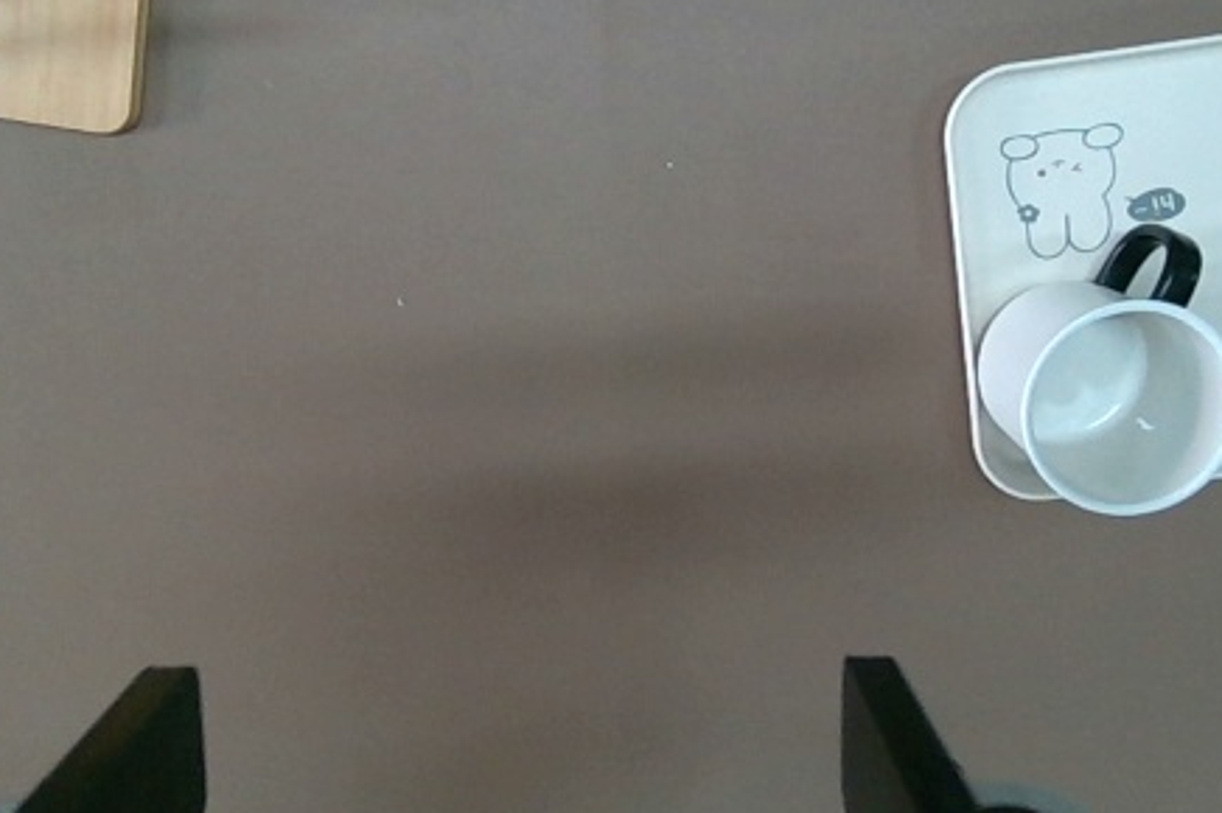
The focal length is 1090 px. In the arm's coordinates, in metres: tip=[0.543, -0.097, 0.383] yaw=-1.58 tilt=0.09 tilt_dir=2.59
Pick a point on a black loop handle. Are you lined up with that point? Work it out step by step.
Black loop handle: pixel (1184, 262)
Where the gripper would land: (613, 271)
Offset right in the image ≈ 0.255 m
Offset up in the image ≈ 0.010 m
Image right, in the arm's axes = (cos(yaw), sin(yaw)) = (cos(-1.58), sin(-1.58)) = (-0.009, -1.000)
Image up, in the arm's axes = (-sin(yaw), cos(yaw)) = (1.000, -0.009)
Move = offset right × image right + offset up × image up = 0.255 × (-0.009, -1.000) + 0.010 × (1.000, -0.009) = (0.008, -0.255) m
Target = tip + move = (0.543, -0.097) + (0.008, -0.255) = (0.551, -0.352) m
Distance to move = √(0.008² + (-0.255)²) = 0.255 m
Lined up (within 0.02 m)? 0.255 ≥ 0.02, so no
